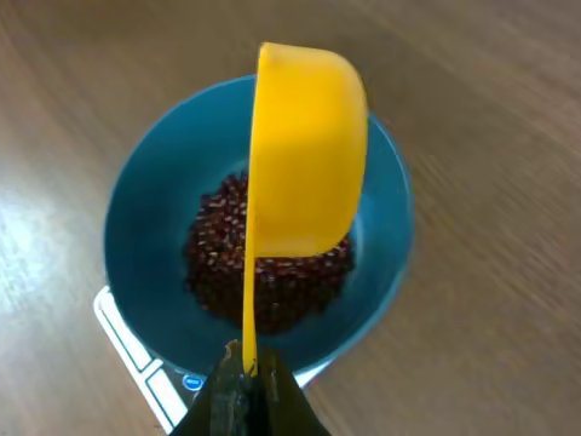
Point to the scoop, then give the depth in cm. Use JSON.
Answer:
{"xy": [305, 144], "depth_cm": 9.5}

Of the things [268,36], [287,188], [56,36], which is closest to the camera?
[287,188]

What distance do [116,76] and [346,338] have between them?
353mm

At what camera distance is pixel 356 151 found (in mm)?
98

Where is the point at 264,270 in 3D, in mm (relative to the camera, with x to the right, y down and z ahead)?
(-17, 34, 252)

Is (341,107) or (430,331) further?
(430,331)

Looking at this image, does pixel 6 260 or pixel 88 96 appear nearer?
pixel 6 260

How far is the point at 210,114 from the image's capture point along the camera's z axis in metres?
0.24

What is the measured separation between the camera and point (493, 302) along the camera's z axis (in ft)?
0.88

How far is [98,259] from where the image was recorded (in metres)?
0.33

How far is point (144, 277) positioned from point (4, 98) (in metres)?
0.34

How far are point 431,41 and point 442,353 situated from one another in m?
0.25

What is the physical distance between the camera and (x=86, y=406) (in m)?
0.29

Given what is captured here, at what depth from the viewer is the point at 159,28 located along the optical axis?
39.8 centimetres

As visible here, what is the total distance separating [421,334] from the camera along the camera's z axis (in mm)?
269

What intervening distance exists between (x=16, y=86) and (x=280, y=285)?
393 millimetres

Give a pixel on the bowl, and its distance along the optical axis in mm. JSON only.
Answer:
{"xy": [142, 193], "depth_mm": 241}

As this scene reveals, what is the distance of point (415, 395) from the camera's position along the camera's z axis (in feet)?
0.85

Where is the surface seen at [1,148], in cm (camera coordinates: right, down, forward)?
(-30.7, -7.4, 39.0)
